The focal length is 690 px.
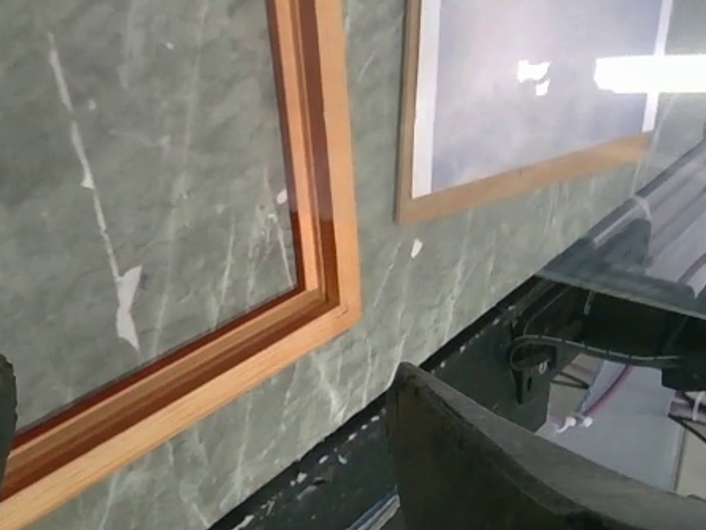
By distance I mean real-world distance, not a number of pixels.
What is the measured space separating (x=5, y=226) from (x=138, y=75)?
2.69 inches

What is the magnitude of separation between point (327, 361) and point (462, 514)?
9.30 inches

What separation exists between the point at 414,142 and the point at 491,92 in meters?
0.07

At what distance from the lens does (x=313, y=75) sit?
0.27 metres

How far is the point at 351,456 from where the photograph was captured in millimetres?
374

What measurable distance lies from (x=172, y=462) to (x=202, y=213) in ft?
0.34

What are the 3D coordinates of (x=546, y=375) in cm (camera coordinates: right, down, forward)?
(13.6, 8.0, 52.1)

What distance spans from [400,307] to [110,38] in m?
0.21

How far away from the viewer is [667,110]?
0.61 meters

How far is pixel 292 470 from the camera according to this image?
0.34m

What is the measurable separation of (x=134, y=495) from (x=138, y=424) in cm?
4.9

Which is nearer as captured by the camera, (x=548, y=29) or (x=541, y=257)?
(x=548, y=29)

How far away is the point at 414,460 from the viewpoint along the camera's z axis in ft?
0.43

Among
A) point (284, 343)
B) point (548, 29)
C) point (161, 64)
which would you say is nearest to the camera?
point (161, 64)

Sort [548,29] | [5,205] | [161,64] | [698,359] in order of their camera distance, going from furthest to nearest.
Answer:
[698,359], [548,29], [161,64], [5,205]

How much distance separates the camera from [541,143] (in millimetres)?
445

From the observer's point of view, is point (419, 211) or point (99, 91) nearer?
point (99, 91)

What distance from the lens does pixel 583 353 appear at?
538 mm

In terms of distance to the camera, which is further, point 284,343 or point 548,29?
point 548,29

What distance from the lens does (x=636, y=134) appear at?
0.56 metres

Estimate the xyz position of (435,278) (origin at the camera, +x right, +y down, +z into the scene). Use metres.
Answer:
(0.044, 0.008, 0.398)

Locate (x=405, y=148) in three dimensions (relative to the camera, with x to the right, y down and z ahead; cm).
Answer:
(2.4, -5.6, 34.3)

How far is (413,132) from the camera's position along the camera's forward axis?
0.34 metres
